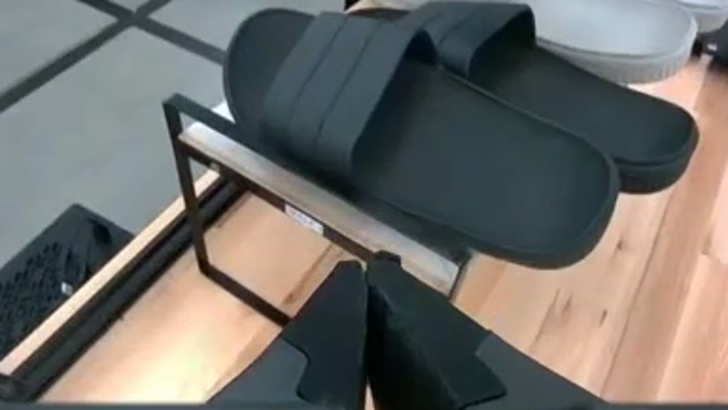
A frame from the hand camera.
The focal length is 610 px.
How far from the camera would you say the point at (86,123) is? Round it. The point at (86,123) sits about 1.80 metres away.
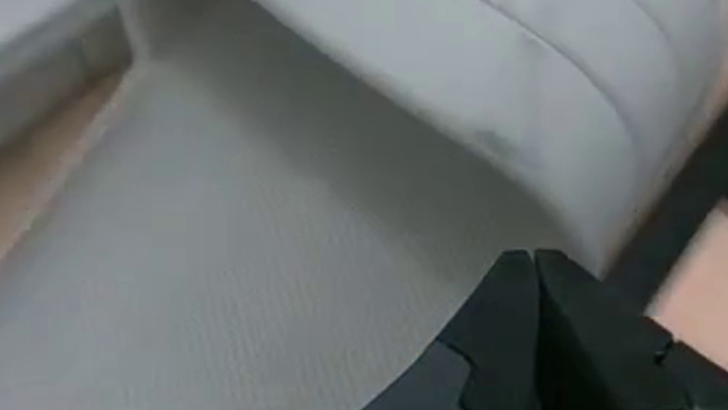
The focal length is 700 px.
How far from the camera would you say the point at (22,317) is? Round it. The point at (22,317) sits about 0.14 metres away.
